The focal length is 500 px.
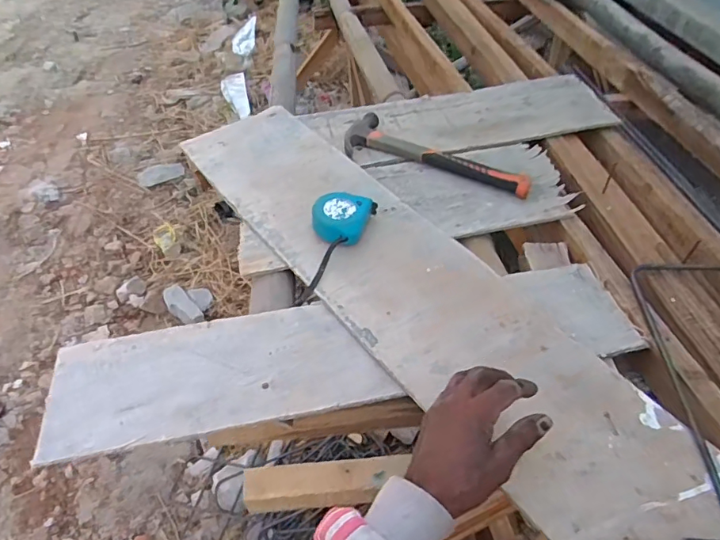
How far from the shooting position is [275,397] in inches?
21.74

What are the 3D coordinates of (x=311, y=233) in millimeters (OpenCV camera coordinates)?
(-69, -52, 721)

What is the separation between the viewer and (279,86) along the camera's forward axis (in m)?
1.126

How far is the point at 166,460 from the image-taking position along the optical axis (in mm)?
1548

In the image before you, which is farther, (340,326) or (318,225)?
(318,225)

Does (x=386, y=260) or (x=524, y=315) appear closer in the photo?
(x=524, y=315)

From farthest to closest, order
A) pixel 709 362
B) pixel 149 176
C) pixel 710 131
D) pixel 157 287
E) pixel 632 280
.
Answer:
pixel 149 176 → pixel 157 287 → pixel 710 131 → pixel 632 280 → pixel 709 362

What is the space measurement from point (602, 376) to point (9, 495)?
1712mm

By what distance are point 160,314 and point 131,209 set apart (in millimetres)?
702

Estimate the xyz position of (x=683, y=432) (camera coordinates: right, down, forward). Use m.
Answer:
(0.332, 0.167, 0.515)

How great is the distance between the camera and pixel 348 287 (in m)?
0.649

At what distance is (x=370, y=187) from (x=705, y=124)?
687mm

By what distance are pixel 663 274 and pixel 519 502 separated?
38.9 cm

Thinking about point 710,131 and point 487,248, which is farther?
point 710,131

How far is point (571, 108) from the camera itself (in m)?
0.980

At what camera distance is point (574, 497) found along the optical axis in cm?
47.1

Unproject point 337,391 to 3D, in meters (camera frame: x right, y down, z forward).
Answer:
(-0.025, 0.136, 0.563)

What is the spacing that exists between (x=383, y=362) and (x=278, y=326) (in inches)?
5.44

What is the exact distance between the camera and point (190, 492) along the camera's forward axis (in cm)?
148.9

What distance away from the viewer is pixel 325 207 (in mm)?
697

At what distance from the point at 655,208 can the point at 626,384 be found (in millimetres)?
394

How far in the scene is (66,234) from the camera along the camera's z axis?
2.282 m

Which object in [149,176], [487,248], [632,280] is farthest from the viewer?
[149,176]
